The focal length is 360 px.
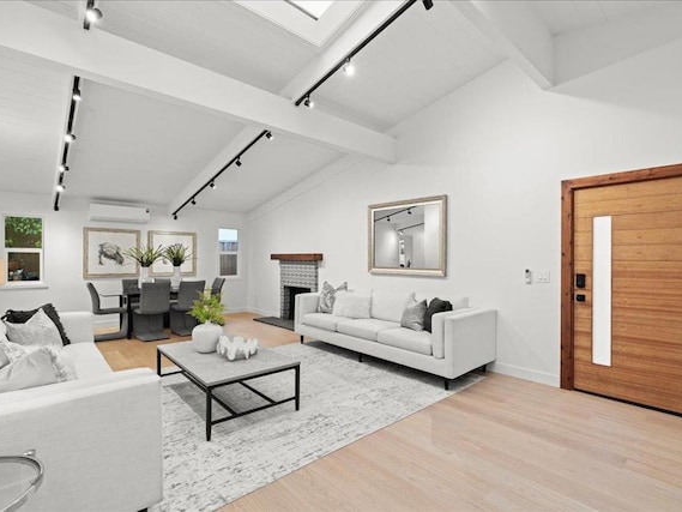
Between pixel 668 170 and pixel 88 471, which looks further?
pixel 668 170

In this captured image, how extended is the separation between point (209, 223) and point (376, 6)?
6.29m

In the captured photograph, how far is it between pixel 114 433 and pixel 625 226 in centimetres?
411

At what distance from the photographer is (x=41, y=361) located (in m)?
1.86

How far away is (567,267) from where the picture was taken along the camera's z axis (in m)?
3.61

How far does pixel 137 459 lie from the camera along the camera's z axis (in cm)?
172

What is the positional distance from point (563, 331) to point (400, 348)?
5.31 feet

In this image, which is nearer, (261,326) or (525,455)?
(525,455)

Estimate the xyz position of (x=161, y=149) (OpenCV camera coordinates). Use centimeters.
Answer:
(-261, -155, 528)

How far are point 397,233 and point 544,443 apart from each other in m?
3.17

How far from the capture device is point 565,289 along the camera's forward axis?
3626 mm

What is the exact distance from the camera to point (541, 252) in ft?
12.5

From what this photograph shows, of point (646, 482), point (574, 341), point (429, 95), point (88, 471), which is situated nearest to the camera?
point (88, 471)

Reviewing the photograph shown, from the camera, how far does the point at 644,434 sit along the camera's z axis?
271 cm

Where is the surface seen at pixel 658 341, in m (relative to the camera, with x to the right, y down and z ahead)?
(2.72, 0.73, 3.13)

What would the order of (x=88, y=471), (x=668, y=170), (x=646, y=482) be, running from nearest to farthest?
1. (x=88, y=471)
2. (x=646, y=482)
3. (x=668, y=170)

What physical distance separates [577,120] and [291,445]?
12.7 feet

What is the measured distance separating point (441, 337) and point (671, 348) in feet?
6.09

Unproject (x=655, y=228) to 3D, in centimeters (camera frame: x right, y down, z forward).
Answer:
(270, -24, 315)

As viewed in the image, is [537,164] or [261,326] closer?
[537,164]

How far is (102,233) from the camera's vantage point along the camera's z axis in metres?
6.85

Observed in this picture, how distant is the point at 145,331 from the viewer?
6.02 metres

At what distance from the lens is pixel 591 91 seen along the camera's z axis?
348 cm
